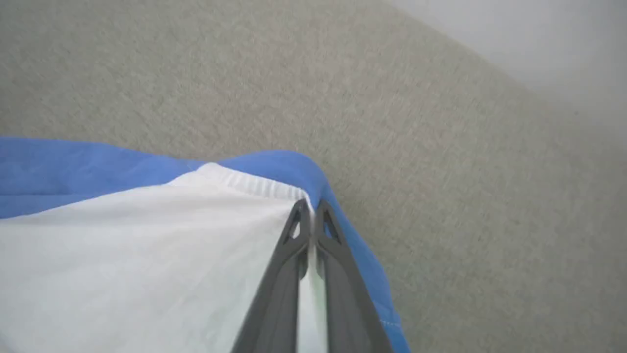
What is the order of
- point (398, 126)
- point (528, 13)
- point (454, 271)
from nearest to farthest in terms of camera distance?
point (454, 271)
point (398, 126)
point (528, 13)

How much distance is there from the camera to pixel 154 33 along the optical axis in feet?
0.587

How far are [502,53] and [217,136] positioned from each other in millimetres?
356

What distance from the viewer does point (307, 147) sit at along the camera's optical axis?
164 mm

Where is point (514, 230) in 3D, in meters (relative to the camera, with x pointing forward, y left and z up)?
(0.164, -0.141, -0.038)

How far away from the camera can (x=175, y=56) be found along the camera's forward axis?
174 mm

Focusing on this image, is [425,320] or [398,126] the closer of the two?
[425,320]

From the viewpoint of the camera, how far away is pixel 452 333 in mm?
141

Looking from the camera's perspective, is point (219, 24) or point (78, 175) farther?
point (219, 24)

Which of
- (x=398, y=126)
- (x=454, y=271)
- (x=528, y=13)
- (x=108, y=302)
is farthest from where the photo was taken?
(x=528, y=13)

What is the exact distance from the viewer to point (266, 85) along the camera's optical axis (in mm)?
175

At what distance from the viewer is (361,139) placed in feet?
0.559

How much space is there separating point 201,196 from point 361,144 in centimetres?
10.8

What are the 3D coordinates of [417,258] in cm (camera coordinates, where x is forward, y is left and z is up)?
(15.1, -6.6, -5.2)

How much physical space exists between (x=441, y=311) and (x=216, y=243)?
5.49 inches

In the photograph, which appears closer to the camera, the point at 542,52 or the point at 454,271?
the point at 454,271

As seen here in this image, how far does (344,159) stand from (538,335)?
17.0 cm

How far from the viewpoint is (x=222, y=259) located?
0.131 meters

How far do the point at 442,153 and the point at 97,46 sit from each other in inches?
10.52

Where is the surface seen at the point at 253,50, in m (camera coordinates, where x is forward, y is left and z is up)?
(0.184, 0.045, 0.096)

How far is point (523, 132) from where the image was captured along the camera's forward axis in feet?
0.631

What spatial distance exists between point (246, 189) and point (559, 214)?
8.96 inches

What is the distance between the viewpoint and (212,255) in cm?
13.2
